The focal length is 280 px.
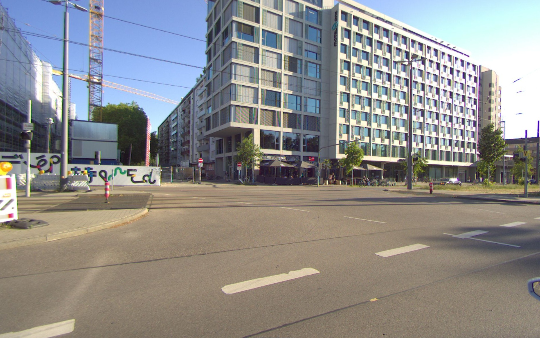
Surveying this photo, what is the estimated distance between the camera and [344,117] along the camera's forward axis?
50844mm

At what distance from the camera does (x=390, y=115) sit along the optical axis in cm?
5757

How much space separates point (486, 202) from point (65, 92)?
1016 inches

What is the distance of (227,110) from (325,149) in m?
19.5

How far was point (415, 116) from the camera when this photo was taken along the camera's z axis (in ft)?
202

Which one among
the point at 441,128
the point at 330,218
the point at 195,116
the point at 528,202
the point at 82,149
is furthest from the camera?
the point at 195,116

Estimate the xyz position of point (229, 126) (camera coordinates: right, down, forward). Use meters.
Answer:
(-6.85, -6.81, 44.52)

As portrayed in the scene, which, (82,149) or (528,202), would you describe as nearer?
(528,202)

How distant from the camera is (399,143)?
58973 mm

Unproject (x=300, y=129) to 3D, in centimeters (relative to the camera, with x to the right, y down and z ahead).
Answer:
(489, -688, 4829)

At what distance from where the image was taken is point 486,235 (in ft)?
21.7

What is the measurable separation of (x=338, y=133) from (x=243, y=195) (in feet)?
126

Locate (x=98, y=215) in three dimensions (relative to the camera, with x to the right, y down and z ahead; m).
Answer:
(-4.42, 1.10, 7.05)

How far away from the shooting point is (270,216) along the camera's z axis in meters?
8.34

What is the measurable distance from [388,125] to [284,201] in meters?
51.3

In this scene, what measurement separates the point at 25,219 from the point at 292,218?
6.24 meters

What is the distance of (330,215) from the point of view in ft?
28.7

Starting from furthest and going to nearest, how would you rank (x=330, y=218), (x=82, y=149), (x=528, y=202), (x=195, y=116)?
(x=195, y=116)
(x=82, y=149)
(x=528, y=202)
(x=330, y=218)

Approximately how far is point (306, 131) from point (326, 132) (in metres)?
4.45

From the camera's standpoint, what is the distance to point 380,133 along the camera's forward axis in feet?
183

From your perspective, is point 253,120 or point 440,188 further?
point 253,120

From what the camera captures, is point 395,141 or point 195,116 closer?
point 395,141

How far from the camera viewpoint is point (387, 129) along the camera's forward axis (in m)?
56.9
